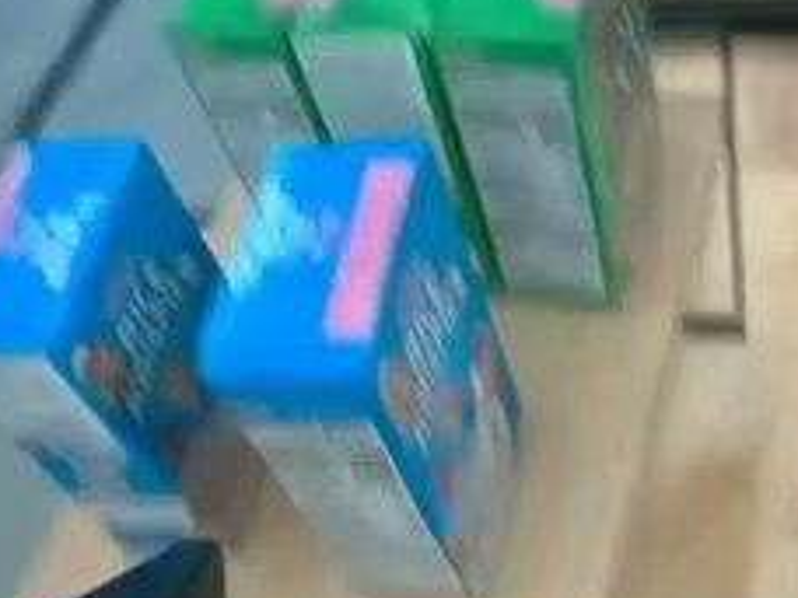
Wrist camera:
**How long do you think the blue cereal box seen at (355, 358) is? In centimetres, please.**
13.1 centimetres.

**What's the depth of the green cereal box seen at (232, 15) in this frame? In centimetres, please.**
34.7 centimetres.

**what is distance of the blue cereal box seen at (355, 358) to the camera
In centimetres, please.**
25.4 centimetres.

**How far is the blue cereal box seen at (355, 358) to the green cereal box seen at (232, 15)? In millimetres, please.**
149 millimetres.

